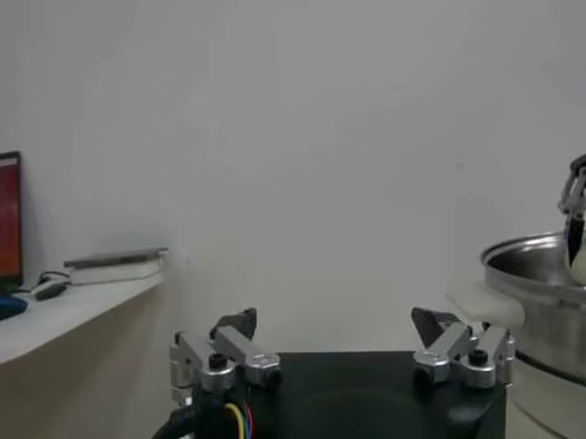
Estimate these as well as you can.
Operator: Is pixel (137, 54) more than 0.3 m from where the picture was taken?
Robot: Yes
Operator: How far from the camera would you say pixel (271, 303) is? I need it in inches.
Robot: It's 25.9 in away.
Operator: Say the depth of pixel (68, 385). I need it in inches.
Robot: About 27.8 in.
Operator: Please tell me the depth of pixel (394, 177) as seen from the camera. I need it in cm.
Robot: The camera is 62.3 cm from pixel (394, 177).
